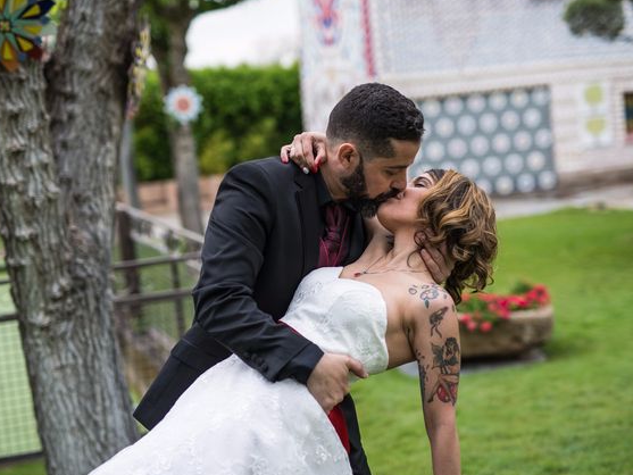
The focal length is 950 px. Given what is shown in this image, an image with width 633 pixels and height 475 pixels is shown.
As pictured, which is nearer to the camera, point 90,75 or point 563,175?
point 90,75

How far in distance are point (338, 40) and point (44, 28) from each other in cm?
1712

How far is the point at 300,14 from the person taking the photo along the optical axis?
72.9 ft

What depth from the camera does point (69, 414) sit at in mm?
4005

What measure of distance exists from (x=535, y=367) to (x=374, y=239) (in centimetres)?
461

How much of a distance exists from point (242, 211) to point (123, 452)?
2.45ft

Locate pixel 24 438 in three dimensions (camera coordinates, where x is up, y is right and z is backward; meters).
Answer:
(-1.44, -2.10, -6.81)

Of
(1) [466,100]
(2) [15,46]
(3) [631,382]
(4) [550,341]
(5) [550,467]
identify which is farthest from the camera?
(1) [466,100]

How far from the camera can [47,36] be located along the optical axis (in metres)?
3.82

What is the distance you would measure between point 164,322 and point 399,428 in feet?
5.86

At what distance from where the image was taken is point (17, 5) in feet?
11.9

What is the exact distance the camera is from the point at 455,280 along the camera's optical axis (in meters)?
3.01

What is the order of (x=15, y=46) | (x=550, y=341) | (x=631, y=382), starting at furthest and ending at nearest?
(x=550, y=341) > (x=631, y=382) > (x=15, y=46)

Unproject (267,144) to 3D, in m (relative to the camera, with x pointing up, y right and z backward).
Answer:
(2.56, -1.35, -26.18)

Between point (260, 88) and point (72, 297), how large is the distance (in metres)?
22.8

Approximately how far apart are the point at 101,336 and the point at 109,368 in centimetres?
14

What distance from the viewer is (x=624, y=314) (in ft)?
28.3

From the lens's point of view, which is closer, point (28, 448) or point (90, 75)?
point (90, 75)

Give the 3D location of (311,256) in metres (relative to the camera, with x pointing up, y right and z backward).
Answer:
(-0.06, -0.01, -2.92)

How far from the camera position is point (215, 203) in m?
2.81

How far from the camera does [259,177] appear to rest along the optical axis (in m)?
2.81

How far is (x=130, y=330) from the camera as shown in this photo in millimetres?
6981
